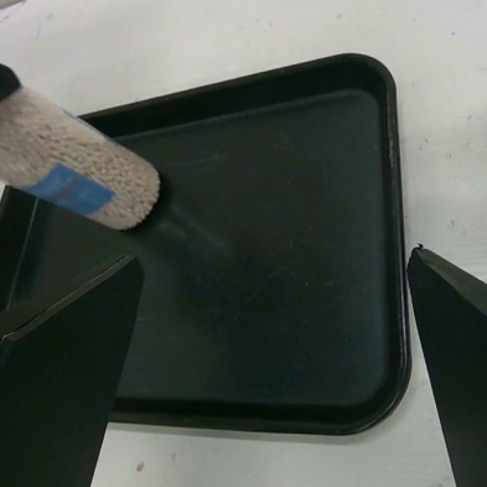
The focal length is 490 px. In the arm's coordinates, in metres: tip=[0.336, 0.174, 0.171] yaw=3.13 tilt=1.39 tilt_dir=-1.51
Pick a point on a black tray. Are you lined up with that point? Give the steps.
Black tray: pixel (283, 157)
Spot straight below the gripper: (387, 351)
Gap right in the image ≈ -0.060 m
Gap up in the image ≈ 0.141 m
Image right, in the arm's axes = (cos(yaw), sin(yaw)) = (cos(3.13), sin(3.13)) = (-1.000, 0.012)
Image up, in the arm's axes = (-sin(yaw), cos(yaw)) = (-0.012, -1.000)
Move = gap right × image right + gap up × image up = -0.060 × (-1.000, 0.012) + 0.141 × (-0.012, -1.000) = (0.058, -0.142) m
New position = tip + move = (0.336, 0.174) + (0.058, -0.142) = (0.394, 0.032) m
Distance to move = √(0.058² + (-0.142)²) = 0.153 m
Lined up (within 0.02 m)? 0.153 ≥ 0.02, so no
